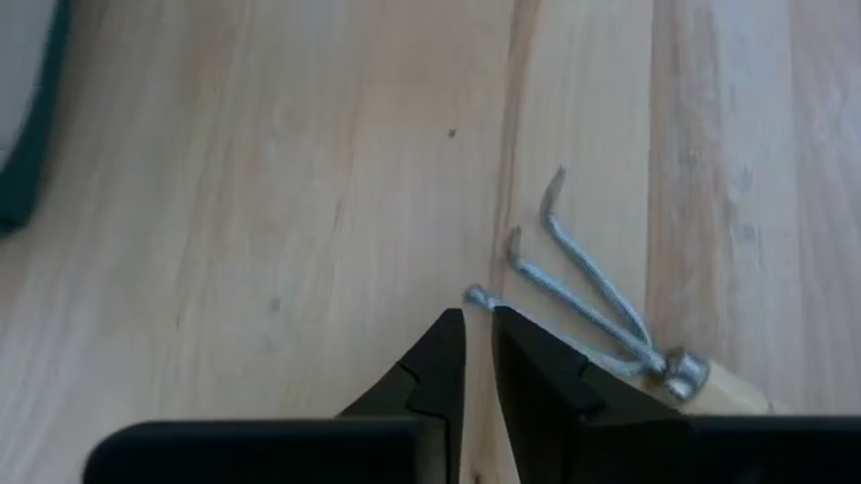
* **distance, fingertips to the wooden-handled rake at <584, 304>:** 4 cm
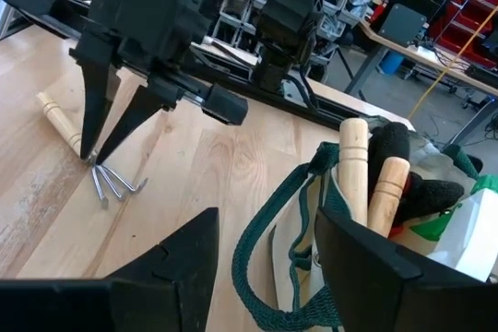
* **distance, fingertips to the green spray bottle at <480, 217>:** 13 cm
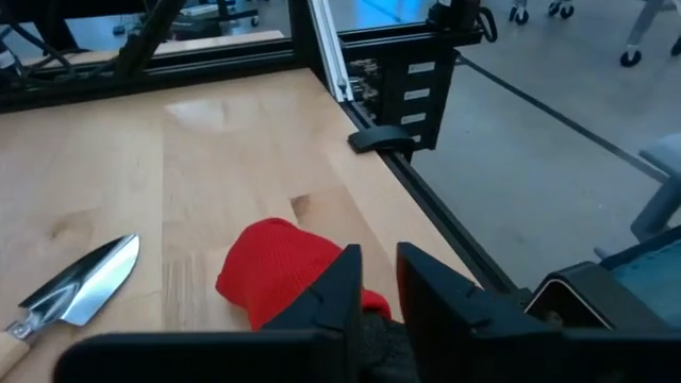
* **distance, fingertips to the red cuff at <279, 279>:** 6 cm
